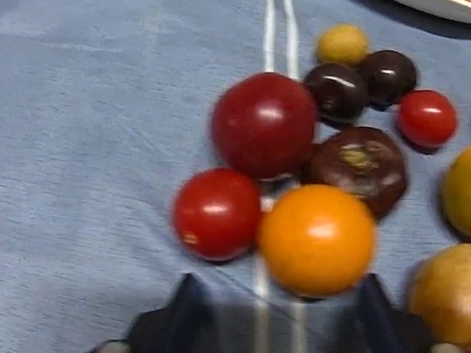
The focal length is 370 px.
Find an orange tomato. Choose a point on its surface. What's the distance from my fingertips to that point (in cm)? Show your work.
Where the fingertips would meet: at (278, 282), depth ≈ 13.1 cm
Orange tomato: at (317, 239), depth ≈ 10.6 cm
Forward = object depth - fingertip depth = 10.6 - 13.1 = -2.5 cm
Right of the fingertips ≈ 1.1 cm
Down from the fingertips ≈ -1.9 cm
Distance = √(forward² + right² + down²) = √((-2.5)² + 1.1² + (-1.9)²) = 3.3 cm
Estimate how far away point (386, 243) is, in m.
0.145
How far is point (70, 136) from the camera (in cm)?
14.3
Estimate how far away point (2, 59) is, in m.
0.158
